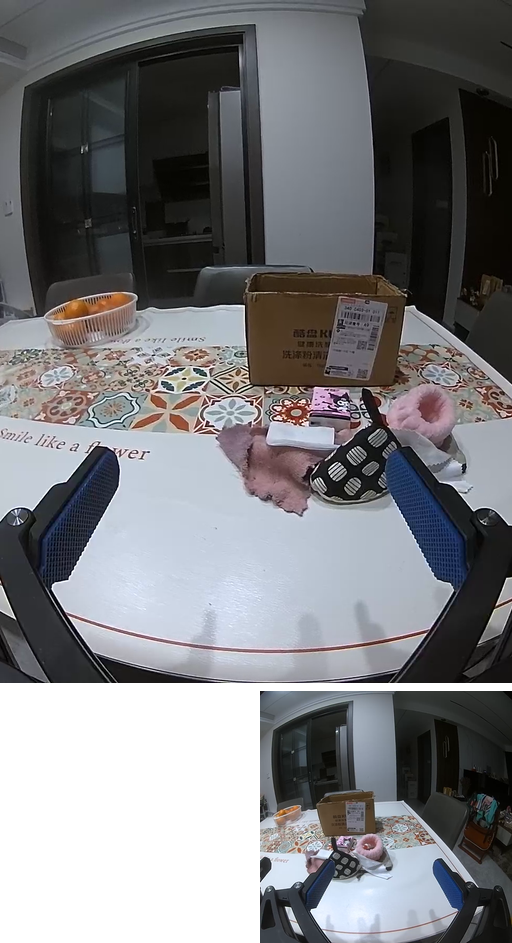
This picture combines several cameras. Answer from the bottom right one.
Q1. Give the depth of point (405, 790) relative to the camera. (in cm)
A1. 384.6 cm

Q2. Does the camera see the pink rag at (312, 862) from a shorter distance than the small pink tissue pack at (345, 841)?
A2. Yes

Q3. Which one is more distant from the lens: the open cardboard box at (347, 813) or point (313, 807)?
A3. Point (313, 807)

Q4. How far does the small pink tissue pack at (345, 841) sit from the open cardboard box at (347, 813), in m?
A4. 0.108 m

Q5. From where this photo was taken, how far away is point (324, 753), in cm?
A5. 303.0 cm

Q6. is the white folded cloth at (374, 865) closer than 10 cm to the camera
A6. No

